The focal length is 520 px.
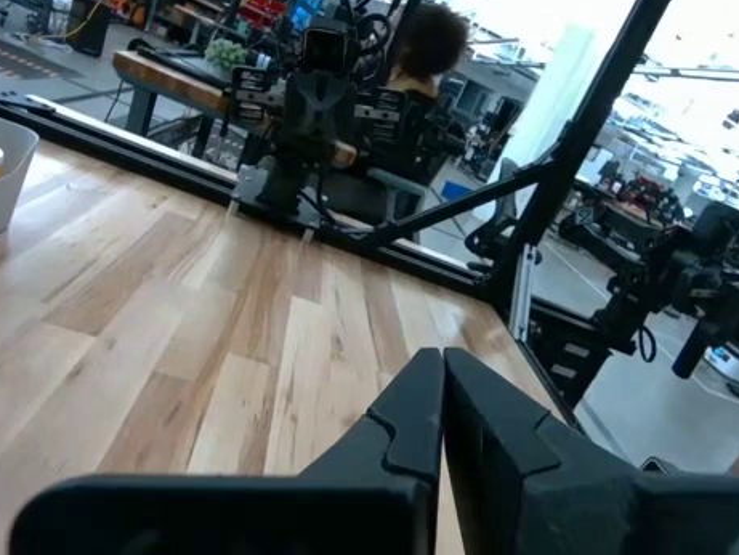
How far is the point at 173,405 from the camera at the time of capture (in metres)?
0.352

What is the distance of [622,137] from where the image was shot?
190.25 inches

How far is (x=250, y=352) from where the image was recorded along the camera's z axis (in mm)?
440

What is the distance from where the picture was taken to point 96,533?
3.5 centimetres

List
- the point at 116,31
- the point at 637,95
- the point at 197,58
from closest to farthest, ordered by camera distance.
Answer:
the point at 197,58 → the point at 637,95 → the point at 116,31

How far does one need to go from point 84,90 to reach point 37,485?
15.471 feet

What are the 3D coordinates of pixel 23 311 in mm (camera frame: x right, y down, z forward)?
(-242, 24, 377)

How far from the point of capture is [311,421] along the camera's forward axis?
391 millimetres

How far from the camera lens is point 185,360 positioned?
15.67 inches

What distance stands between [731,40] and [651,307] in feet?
16.221

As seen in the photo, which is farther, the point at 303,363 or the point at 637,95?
the point at 637,95

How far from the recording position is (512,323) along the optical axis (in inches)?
29.26

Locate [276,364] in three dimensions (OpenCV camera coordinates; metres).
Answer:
(-0.077, 0.073, 0.441)

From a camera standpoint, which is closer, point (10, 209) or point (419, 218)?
point (10, 209)

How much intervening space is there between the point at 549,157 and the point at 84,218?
0.592 meters

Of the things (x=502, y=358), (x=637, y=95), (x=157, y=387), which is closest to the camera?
(x=157, y=387)

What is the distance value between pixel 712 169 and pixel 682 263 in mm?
4852

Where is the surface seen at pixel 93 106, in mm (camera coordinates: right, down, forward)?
(-2018, -1254, 3934)

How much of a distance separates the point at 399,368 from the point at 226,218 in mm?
323

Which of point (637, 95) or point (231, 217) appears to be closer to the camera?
point (231, 217)

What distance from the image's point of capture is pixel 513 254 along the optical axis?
2.595 feet

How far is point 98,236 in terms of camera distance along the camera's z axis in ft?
1.690

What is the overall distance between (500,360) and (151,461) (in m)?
0.436
